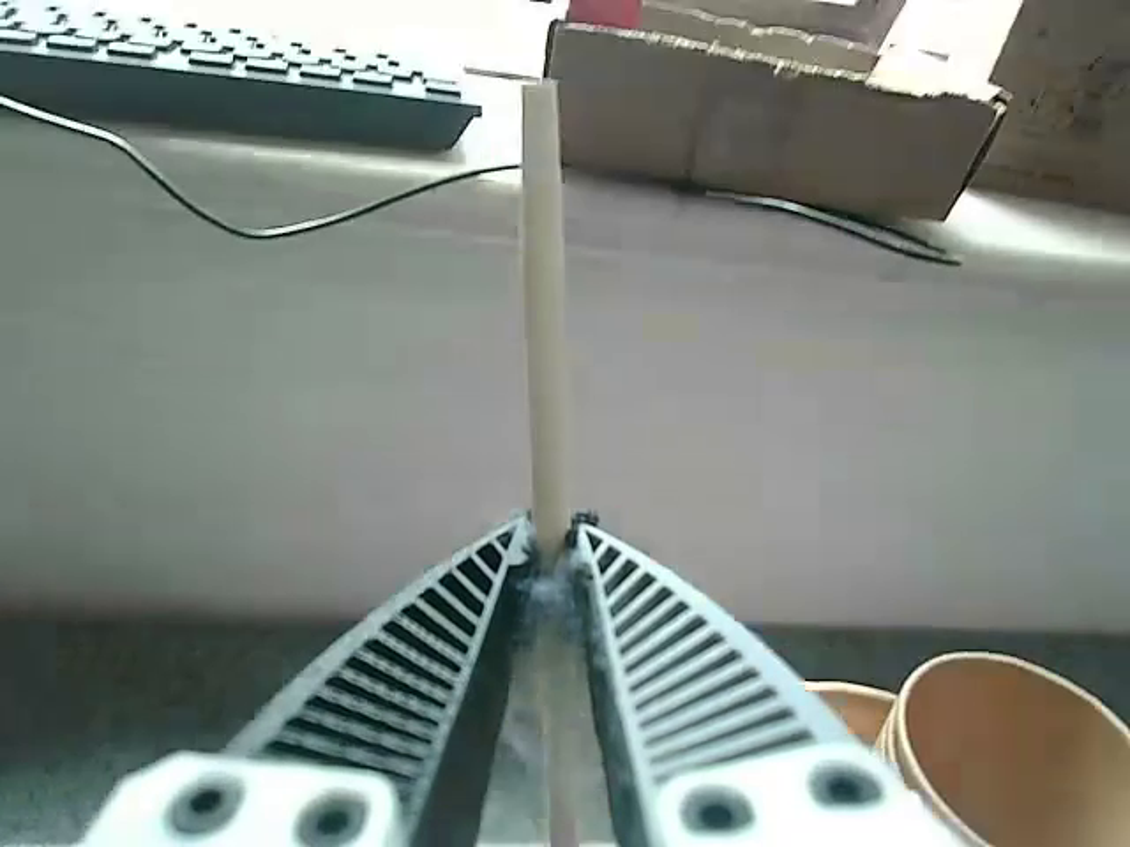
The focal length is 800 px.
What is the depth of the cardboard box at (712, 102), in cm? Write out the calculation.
True size ≈ 17.8 cm
Opposite edges: (548, 75), (986, 147)
Apparent size = sqrt((986 - 548)^2 + (147 - 75)^2) = 444 px
Distance = focal length * true size / apparent size = 800 * 17.8 / 444 = 32.1 cm
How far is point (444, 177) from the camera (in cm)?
30.9
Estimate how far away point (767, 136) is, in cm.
32.0
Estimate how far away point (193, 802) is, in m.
0.075
